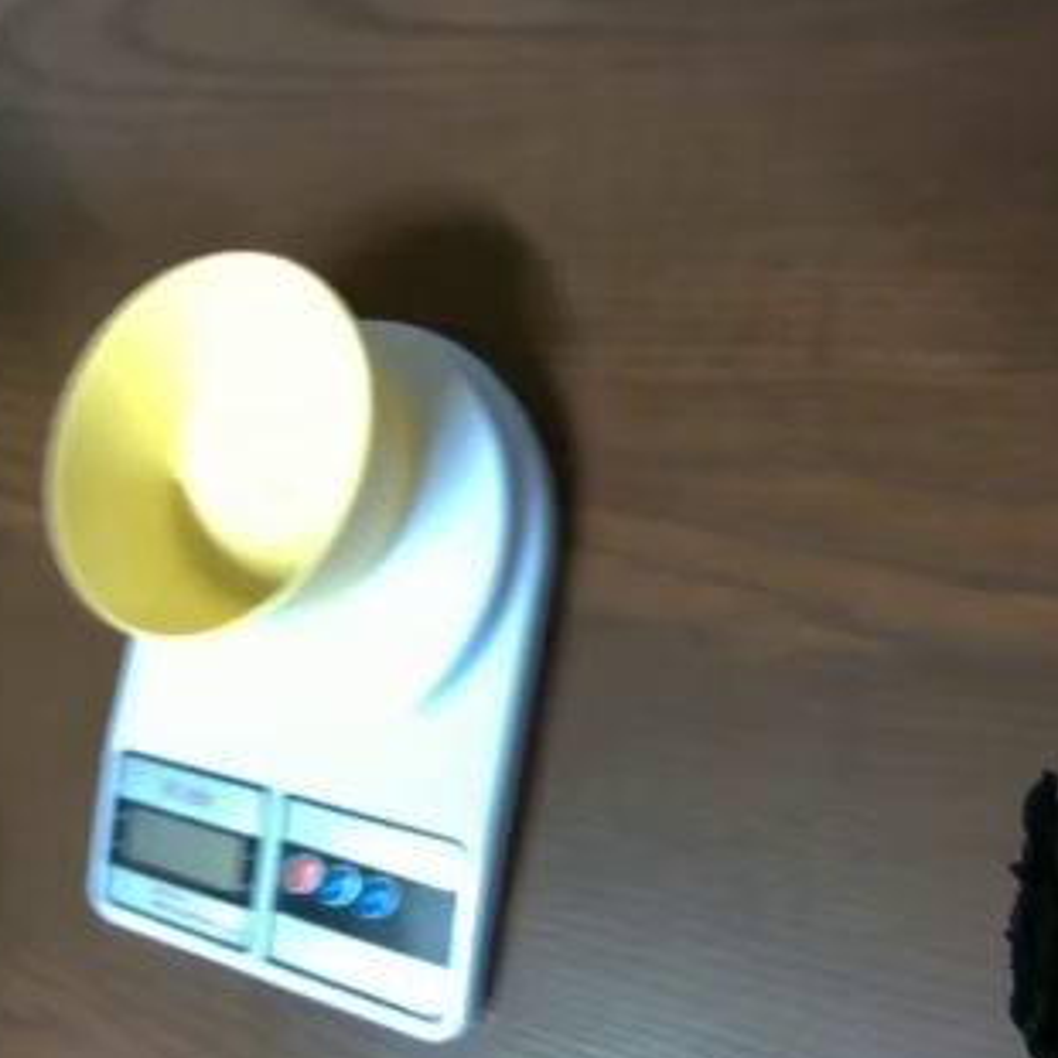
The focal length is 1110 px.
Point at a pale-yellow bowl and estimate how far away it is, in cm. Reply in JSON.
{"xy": [223, 459], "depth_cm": 37.8}
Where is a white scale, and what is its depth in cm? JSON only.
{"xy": [315, 735], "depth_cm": 35.8}
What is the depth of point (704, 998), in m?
0.311
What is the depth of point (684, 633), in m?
0.334
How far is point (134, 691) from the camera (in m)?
0.398
